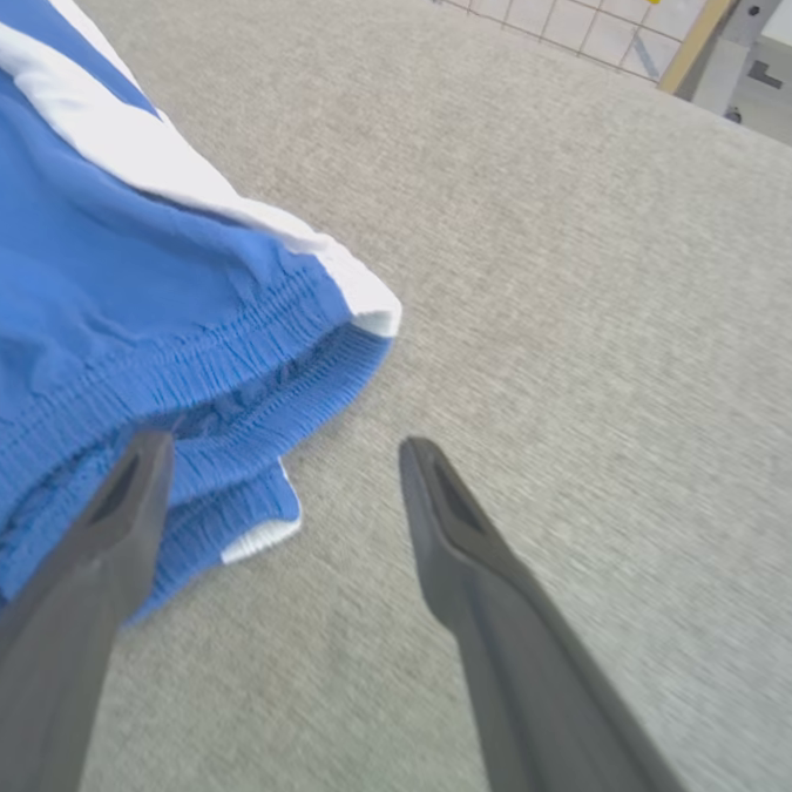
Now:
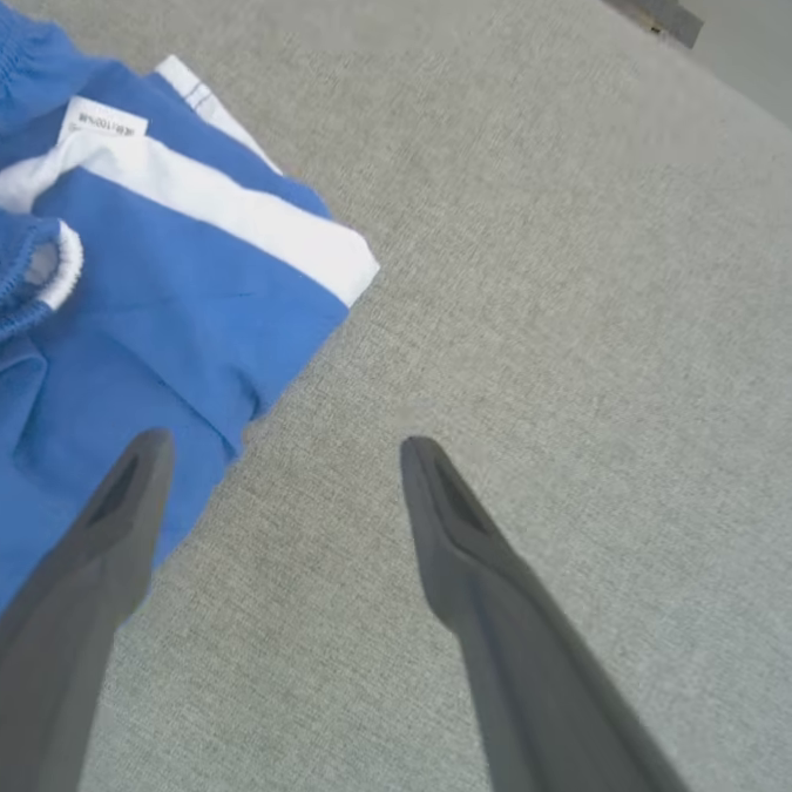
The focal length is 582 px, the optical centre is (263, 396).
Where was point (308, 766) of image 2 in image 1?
out of view
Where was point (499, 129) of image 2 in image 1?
[593, 187]
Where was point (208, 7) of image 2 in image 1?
[286, 96]
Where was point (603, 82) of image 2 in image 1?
[700, 148]
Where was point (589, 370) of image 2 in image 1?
[753, 429]
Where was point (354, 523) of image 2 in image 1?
hidden
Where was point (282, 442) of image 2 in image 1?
[364, 502]
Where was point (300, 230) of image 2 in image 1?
moved
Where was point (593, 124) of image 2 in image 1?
[697, 183]
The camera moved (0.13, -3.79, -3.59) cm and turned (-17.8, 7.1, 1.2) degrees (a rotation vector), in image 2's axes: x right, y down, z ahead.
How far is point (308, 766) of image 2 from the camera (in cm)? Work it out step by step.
In image 1: out of view, so can't triangulate
Depth ≈ 19.0 cm
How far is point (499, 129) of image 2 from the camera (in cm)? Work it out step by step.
In image 1: (593, 187)
Lens distortion: small
With the camera's turn undone = (593, 187) rotated by (17.8, -7.1, -1.2) degrees = (545, -35)
Disparity in y = -35 - 129 = -164 px
Pixels from centre = -35 - 396 = -431 px
Depth = (focal length * move down - pixels from centre * move ahead) / disparity = (582 * (-3.79) - (-431) * (-3.59)) / (-164) = (-2205.78 - 1547.29) / (-164) = -3753.07 / (-164) = 22.9 cm
